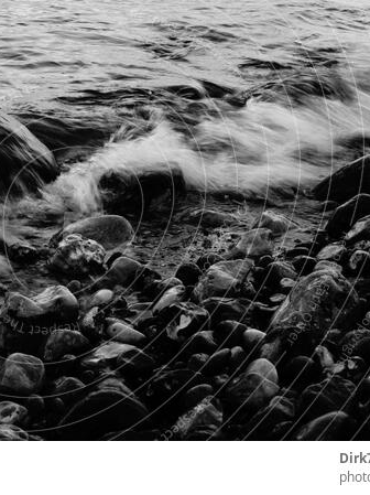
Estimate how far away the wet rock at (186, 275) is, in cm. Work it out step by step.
Edge pixels: (174, 273), (202, 273)
Actual size ~ 23.3 cm
Size in pixels = 202 - 174 = 28 px
Focal length ~ 780 px
Distance from the camera = focal length * actual size / size in pixels = 780 * 23.3 / 28 = 649.1 cm
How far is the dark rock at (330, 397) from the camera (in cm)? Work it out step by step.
Edge pixels: (297, 402), (355, 389)
Actual size ~ 37.0 cm
Size in pixels = sqrt((355 - 297)**2 + (402 - 389)**2) = 59 px
Distance from the camera = focal length * actual size / size in pixels = 780 * 37.0 / 59 = 489.2 cm
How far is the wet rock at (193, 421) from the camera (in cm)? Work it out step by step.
Edge pixels: (170, 439), (219, 405)
Actual size ~ 37.7 cm
Size in pixels = sqrt((219 - 170)**2 + (439 - 405)**2) = 60 px
Distance from the camera = focal length * actual size / size in pixels = 780 * 37.7 / 60 = 490.1 cm
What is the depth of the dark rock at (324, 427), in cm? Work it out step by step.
Edge pixels: (299, 430), (353, 428)
Actual size ~ 32.2 cm
Size in pixels = sqrt((353 - 299)**2 + (430 - 428)**2) = 54 px
Distance from the camera = focal length * actual size / size in pixels = 780 * 32.2 / 54 = 465.1 cm
